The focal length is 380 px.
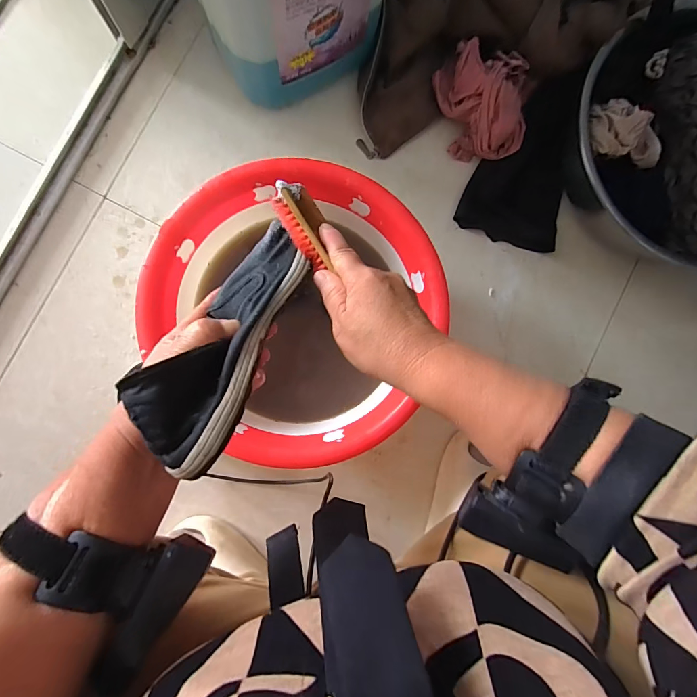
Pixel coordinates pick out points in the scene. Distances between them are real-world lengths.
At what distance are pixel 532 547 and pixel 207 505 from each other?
1.602 ft

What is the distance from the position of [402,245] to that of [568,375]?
0.36 m

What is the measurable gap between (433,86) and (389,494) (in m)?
0.64

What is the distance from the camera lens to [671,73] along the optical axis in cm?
51.5

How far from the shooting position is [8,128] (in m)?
0.57

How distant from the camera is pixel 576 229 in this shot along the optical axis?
61.5 centimetres

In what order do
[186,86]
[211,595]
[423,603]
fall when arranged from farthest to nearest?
[186,86], [211,595], [423,603]

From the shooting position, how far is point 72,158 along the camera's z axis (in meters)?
0.56

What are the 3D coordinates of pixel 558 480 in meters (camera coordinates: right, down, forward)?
(0.115, 0.072, 0.206)

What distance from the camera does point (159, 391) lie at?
21.4 centimetres

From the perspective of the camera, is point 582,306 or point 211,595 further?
point 582,306

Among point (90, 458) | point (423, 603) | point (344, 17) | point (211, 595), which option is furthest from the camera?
point (344, 17)

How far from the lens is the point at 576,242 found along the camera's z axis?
0.61 meters

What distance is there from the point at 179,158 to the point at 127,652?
608 millimetres

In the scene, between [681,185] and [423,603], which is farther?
[681,185]

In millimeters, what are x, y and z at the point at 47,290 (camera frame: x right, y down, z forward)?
(-452, -87, 564)

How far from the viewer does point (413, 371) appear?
244 millimetres

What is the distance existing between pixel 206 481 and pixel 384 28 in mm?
718

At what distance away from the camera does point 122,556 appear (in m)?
0.23

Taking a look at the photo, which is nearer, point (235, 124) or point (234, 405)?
point (234, 405)

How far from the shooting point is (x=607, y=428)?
0.20 meters

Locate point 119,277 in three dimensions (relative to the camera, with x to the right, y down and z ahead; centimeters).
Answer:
(-34.9, -10.8, 57.3)

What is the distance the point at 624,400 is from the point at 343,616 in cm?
66.9
